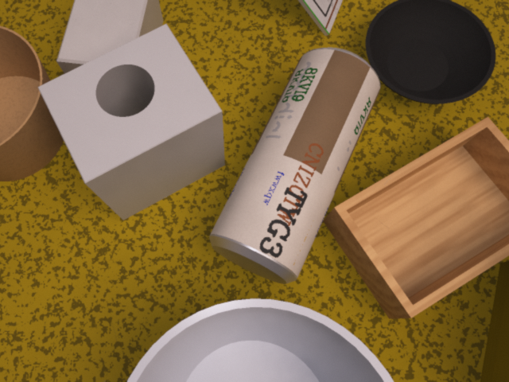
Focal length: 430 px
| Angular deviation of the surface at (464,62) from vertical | 47 degrees |
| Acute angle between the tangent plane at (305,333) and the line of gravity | 14 degrees |
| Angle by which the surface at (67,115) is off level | 0 degrees |
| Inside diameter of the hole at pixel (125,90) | 3.0 centimetres |
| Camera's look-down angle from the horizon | 72 degrees |
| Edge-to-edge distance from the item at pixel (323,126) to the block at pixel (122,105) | 1.6 centimetres |
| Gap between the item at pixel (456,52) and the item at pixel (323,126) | 1.0 centimetres |
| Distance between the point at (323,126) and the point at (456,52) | 13.8 centimetres |
